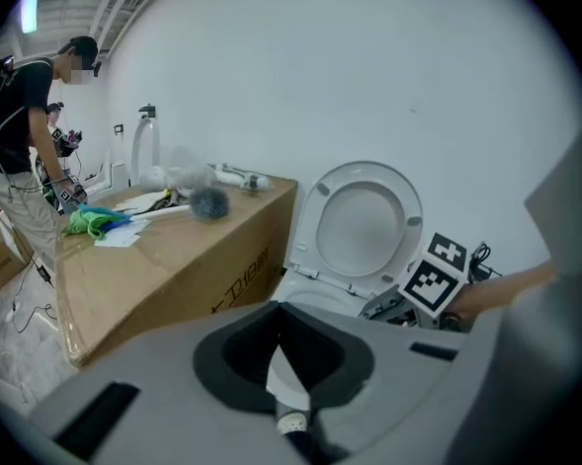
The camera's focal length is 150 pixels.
**How far from the camera would you say the surface at (357,166) is?**
approx. 355 mm

**Note to self: check how much farther the surface at (207,128) is from the camera than the surface at (262,310).**
approx. 584 mm

**What is the depth value of the surface at (231,167)?**
approx. 702 mm

**dist the surface at (350,133) to the surface at (231,167)?**
approx. 579 mm

**Give the depth of the surface at (350,133) relative to the camera.**
approx. 490 mm

**what is distance of the surface at (305,119) to the camera**
approx. 516 mm

